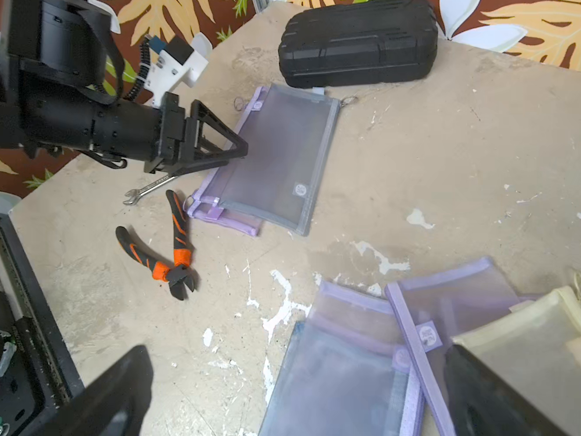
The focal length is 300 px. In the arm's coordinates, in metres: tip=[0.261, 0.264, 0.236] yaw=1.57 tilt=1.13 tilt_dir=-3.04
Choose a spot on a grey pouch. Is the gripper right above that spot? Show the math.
Grey pouch: at (283, 160)
Going straight down, the gripper lands at: (345, 409)
Gap right in the picture ≈ -0.066 m
Gap up in the picture ≈ 0.285 m
Picture right, in the arm's axes = (cos(yaw), sin(yaw)) = (cos(1.57), sin(1.57)) = (0.001, 1.000)
Picture up, in the arm's axes = (-sin(yaw), cos(yaw)) = (-1.000, 0.001)
Move = gap right * picture right + gap up * picture up = -0.066 * (0.001, 1.000) + 0.285 * (-1.000, 0.001) = (-0.285, -0.066) m
Goal = tip + move = (0.261, 0.264) + (-0.285, -0.066) = (-0.024, 0.198) m
Length of the move = sqrt((-0.285)^2 + (-0.066)^2) = 0.293 m
Lined up (within 0.02 m)? 0.293 >= 0.02, so no
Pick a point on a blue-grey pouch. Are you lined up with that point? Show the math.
Blue-grey pouch: at (333, 392)
Going straight down, the gripper lands at: (345, 409)
Gap right in the picture ≈ -0.009 m
Gap up in the picture ≈ 0.011 m
Picture right, in the arm's axes = (cos(yaw), sin(yaw)) = (cos(1.57), sin(1.57)) = (0.001, 1.000)
Picture up, in the arm's axes = (-sin(yaw), cos(yaw)) = (-1.000, 0.001)
Move = gap right * picture right + gap up * picture up = -0.009 * (0.001, 1.000) + 0.011 * (-1.000, 0.001) = (-0.011, -0.009) m
Goal = tip + move = (0.261, 0.264) + (-0.011, -0.009) = (0.250, 0.255) m
Length of the move = sqrt((-0.011)^2 + (-0.009)^2) = 0.014 m
Lined up (within 0.02 m)? 0.014 < 0.02, so yes
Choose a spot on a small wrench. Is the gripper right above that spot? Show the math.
Small wrench: at (145, 191)
Going straight down, the gripper lands at: (345, 409)
Gap right in the picture ≈ -0.289 m
Gap up in the picture ≈ 0.265 m
Picture right, in the arm's axes = (cos(yaw), sin(yaw)) = (cos(1.57), sin(1.57)) = (0.001, 1.000)
Picture up, in the arm's axes = (-sin(yaw), cos(yaw)) = (-1.000, 0.001)
Move = gap right * picture right + gap up * picture up = -0.289 * (0.001, 1.000) + 0.265 * (-1.000, 0.001) = (-0.265, -0.289) m
Goal = tip + move = (0.261, 0.264) + (-0.265, -0.289) = (-0.004, -0.025) m
Length of the move = sqrt((-0.265)^2 + (-0.289)^2) = 0.392 m
Lined up (within 0.02 m)? 0.392 >= 0.02, so no
